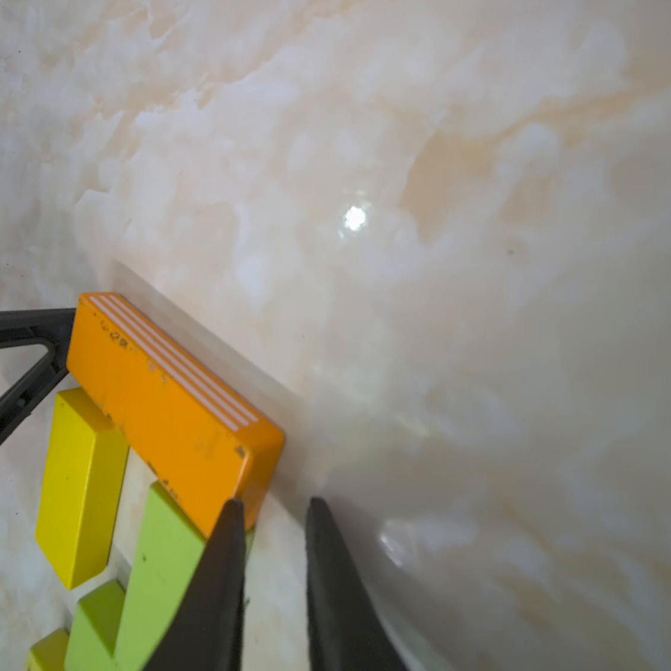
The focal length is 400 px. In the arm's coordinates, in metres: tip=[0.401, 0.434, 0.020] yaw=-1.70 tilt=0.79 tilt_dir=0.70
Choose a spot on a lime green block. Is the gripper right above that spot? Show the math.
Lime green block: at (90, 649)
Spot straight below the gripper: (299, 522)
Error right in the picture ≈ -0.074 m
Error up in the picture ≈ -0.055 m
Picture right, in the arm's axes = (cos(yaw), sin(yaw)) = (cos(-1.70), sin(-1.70)) = (-0.129, -0.992)
Picture up, in the arm's axes = (-sin(yaw), cos(yaw)) = (0.992, -0.129)
Move = error right × picture right + error up × picture up = -0.074 × (-0.129, -0.992) + (-0.055) × (0.992, -0.129) = (-0.045, 0.081) m
New position = tip + move = (0.401, 0.434) + (-0.045, 0.081) = (0.356, 0.515) m
Distance to move = √((-0.045)² + 0.081²) = 0.093 m
Lined up (within 0.02 m)? 0.093 ≥ 0.02, so no
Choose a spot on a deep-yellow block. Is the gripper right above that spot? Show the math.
Deep-yellow block: at (87, 457)
Spot straight below the gripper: (299, 522)
Error right in the picture ≈ -0.075 m
Error up in the picture ≈ 0.003 m
Picture right, in the arm's axes = (cos(yaw), sin(yaw)) = (cos(-1.70), sin(-1.70)) = (-0.129, -0.992)
Picture up, in the arm's axes = (-sin(yaw), cos(yaw)) = (0.992, -0.129)
Move = error right × picture right + error up × picture up = -0.075 × (-0.129, -0.992) + 0.003 × (0.992, -0.129) = (0.013, 0.074) m
New position = tip + move = (0.401, 0.434) + (0.013, 0.074) = (0.414, 0.508) m
Distance to move = √(0.013² + 0.074²) = 0.075 m
Lined up (within 0.02 m)? 0.075 ≥ 0.02, so no
